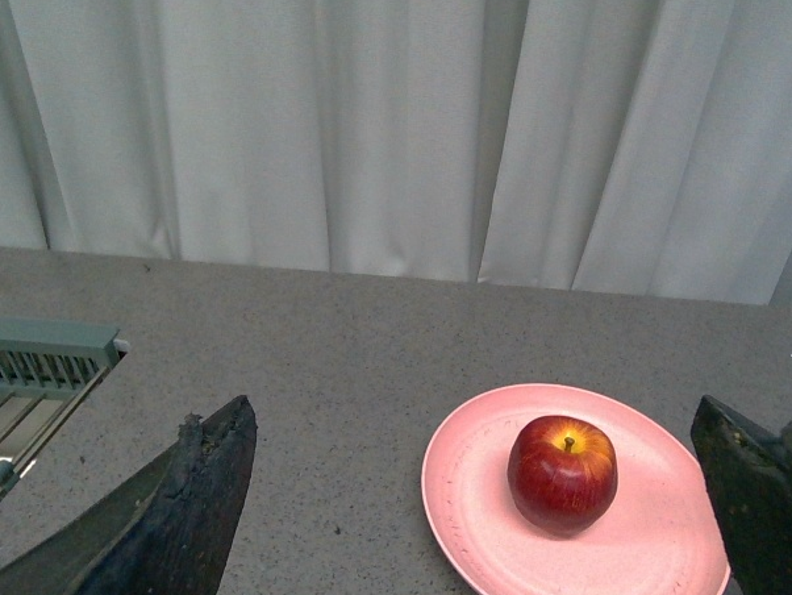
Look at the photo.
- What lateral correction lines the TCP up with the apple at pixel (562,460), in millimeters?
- Should be 87 mm to the right.
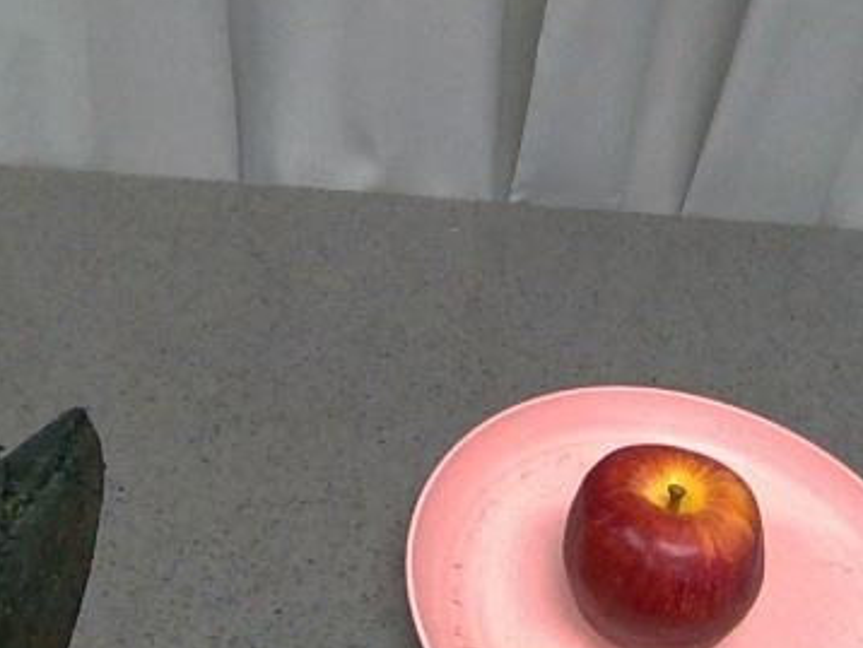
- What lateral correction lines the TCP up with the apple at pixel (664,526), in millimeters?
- Should be 87 mm to the right.
